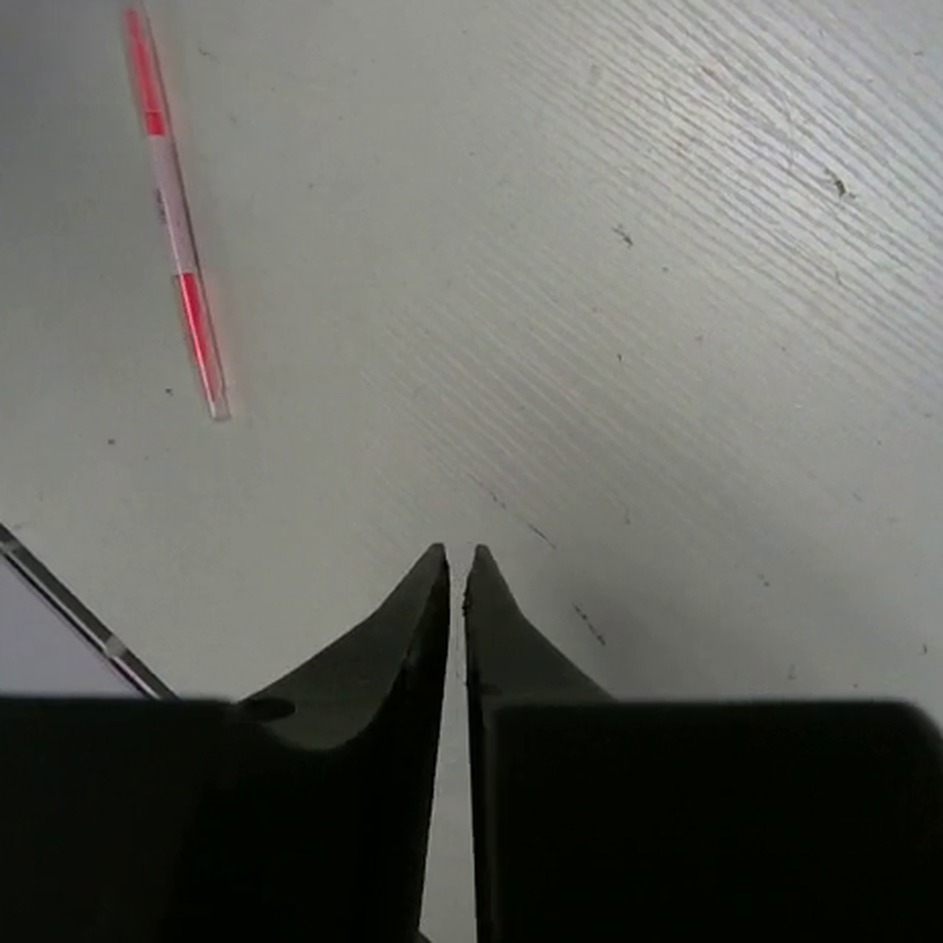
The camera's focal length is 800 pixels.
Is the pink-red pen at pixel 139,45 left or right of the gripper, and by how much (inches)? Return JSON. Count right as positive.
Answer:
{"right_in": -5}
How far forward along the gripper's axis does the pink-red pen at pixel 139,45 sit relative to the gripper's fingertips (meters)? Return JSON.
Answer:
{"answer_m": 0.21}
